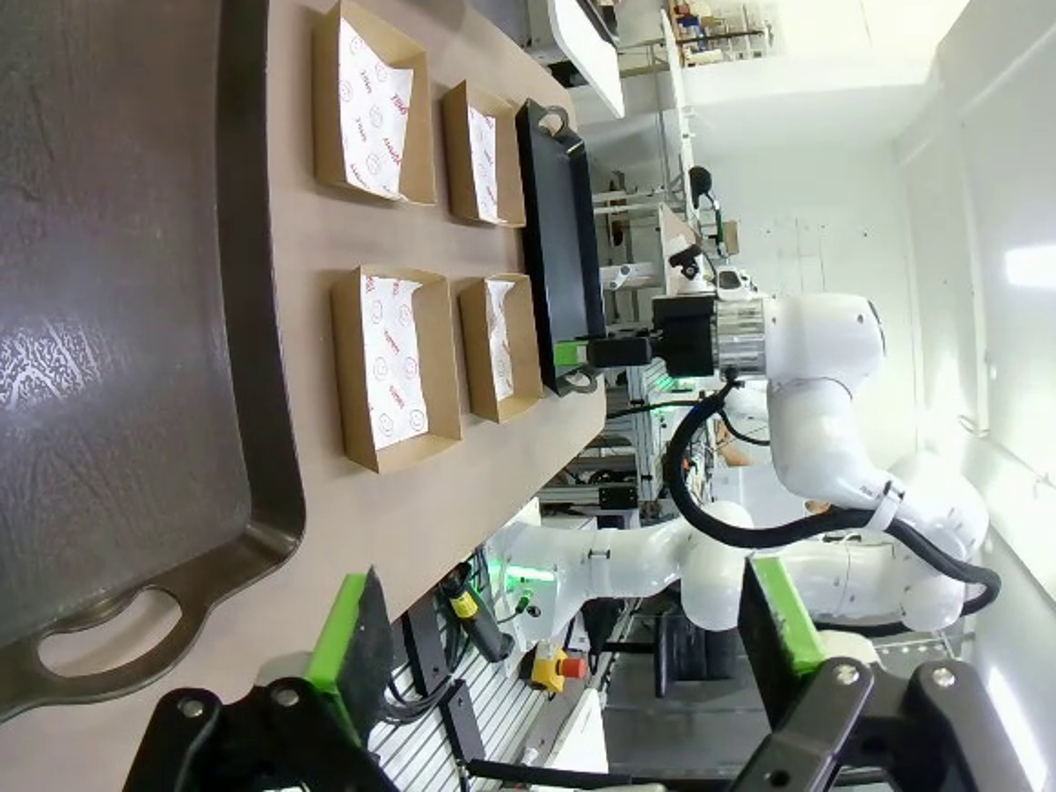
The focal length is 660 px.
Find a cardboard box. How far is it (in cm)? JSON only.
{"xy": [430, 299], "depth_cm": 54.4}
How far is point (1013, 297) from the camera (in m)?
3.098
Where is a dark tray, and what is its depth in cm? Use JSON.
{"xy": [152, 472], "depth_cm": 27.2}
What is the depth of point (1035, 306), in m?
2.852
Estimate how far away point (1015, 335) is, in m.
3.114
